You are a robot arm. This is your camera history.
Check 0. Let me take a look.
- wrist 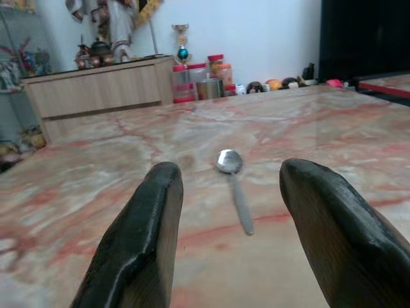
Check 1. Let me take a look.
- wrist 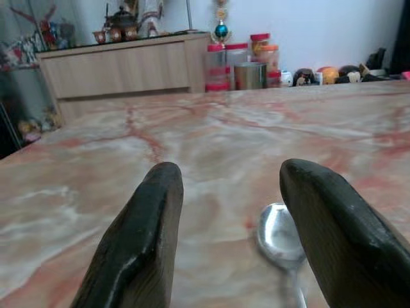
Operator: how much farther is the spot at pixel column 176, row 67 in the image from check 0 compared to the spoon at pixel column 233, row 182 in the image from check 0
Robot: My estimate is 33.6 in.
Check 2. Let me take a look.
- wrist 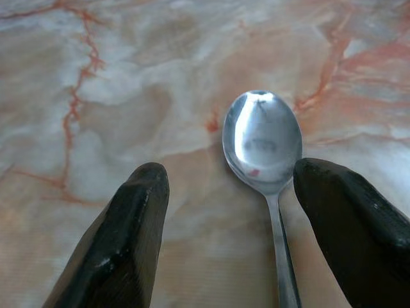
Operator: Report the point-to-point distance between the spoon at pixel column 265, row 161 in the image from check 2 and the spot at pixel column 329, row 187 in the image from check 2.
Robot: About 1.9 in apart.
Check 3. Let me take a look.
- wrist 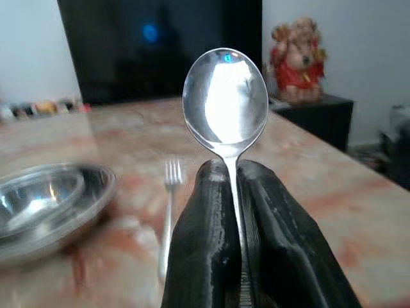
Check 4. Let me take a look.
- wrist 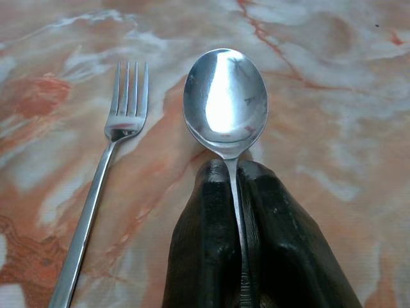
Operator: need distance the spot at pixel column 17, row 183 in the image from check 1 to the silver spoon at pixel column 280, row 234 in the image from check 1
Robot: They're about 13.7 in apart.
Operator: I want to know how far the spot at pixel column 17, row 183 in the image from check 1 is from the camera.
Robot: It's 13.6 in away.
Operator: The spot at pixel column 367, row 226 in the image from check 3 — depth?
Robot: The spot at pixel column 367, row 226 in the image from check 3 sits about 9.7 in away.
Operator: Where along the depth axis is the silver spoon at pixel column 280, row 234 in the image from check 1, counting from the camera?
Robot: The camera is 7.4 in from the silver spoon at pixel column 280, row 234 in the image from check 1.
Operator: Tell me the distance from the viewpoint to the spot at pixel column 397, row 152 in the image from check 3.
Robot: Estimated at 39.9 in.
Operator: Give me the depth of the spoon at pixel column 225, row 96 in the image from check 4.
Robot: Around 5.0 in.
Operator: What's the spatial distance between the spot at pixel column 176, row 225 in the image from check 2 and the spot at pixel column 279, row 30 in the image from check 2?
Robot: That's roughly 7.3 in.
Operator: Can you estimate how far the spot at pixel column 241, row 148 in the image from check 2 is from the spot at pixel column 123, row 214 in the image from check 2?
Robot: Approximately 3.0 in.
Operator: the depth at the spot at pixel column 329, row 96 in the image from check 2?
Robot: Maybe 6.1 in.
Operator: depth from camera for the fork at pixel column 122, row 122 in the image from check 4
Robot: Looks like 5.7 in.
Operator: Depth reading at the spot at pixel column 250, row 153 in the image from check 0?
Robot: Around 16.8 in.
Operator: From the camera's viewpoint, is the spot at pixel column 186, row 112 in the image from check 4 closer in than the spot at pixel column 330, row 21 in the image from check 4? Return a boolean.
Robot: True
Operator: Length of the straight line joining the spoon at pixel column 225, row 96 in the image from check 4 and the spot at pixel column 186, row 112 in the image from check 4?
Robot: Roughly 0.9 in in a straight line.
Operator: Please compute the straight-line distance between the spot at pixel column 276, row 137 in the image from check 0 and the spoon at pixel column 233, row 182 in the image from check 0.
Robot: About 7.1 in apart.
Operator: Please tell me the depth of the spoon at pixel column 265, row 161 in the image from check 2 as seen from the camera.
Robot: It's roughly 4.9 in from the lens.
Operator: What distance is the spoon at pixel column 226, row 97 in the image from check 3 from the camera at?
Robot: The spoon at pixel column 226, row 97 in the image from check 3 sits about 4.8 in away.
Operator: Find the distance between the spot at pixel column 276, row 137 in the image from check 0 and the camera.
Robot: Roughly 18.9 in.
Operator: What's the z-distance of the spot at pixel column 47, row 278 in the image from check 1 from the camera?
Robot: Depth: 7.8 in.
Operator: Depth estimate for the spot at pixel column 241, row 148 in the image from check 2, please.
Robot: It's roughly 5.0 in from the lens.
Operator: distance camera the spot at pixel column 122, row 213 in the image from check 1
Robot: About 2.6 in.
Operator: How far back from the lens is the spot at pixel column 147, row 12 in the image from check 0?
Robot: About 53.4 in.
